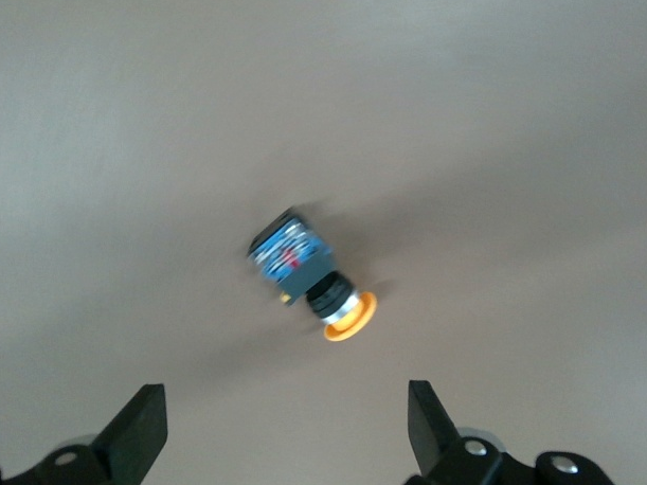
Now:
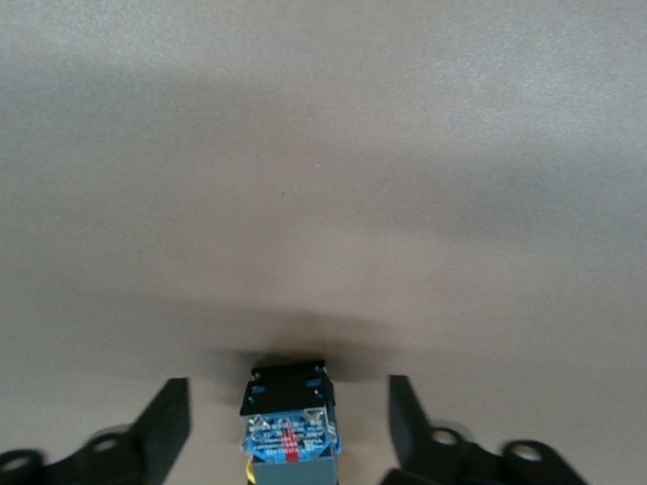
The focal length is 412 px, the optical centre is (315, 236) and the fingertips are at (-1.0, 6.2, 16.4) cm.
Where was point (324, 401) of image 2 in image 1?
[295, 217]
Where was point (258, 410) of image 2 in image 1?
[256, 247]
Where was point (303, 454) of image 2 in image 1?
[299, 259]
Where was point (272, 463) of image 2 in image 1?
[285, 276]
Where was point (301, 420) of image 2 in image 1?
[285, 236]
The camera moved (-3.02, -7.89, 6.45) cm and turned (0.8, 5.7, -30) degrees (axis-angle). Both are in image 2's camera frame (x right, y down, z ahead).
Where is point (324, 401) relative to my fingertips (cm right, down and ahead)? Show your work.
Match in image 1: (295, 217)
Lens distortion: small
Without the rotation = (295, 217) rotated by (-0.8, -5.7, 30) degrees = (266, 204)
Shift in y = 204 − 401 = -197 px
Pixels from centre = 204 − 236 = -32 px
Depth = (focal length × move down − pixels from centre × move ahead) / shift = (412 × (-7.89) − (-32) × 6.45) / (-197) = (-3250.68 − (-206.4)) / (-197) = -3044.28 / (-197) = 15.5 cm
Right of the camera = (x − centre x) × depth / focal length = (324 − 315) × 15.5 / 412 = 0.3 cm
Down from the camera = (y − centre y) × depth / focal length = (401 − 236) × 15.5 / 412 = 6.2 cm
Offset = (right, down, depth) − fingertips = (0.3, 6.2, 15.5) − (-1.0, 6.2, 16.4) = (1.3, 0.0, -0.9) cm
Would closing now pinch that exact spot? yes
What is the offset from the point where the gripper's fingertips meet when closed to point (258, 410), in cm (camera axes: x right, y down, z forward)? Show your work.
Match in image 1: (256, 247)
Lens distortion: small
Without the rotation = (256, 247) rotated by (-0.8, -5.7, 30) degrees = (216, 211)
Shift in y = 211 − 410 = -199 px
Pixels from centre = 211 − 236 = -25 px
Depth = (focal length × move down − pixels from centre × move ahead) / shift = (412 × (-7.89) − (-25) × 6.45) / (-199) = (-3250.68 − (-161.25)) / (-199) = -3089.43 / (-199) = 15.5 cm
Right of the camera = (x − centre x) × depth / focal length = (258 − 315) × 15.5 / 412 = -2.1 cm
Down from the camera = (y − centre y) × depth / focal length = (410 − 236) × 15.5 / 412 = 6.5 cm
Offset = (right, down, depth) − fingertips = (-2.1, 6.5, 15.5) − (-1.0, 6.2, 16.4) = (-1.1, 0.3, -0.9) cm
Would closing now pinch that exact spot? yes
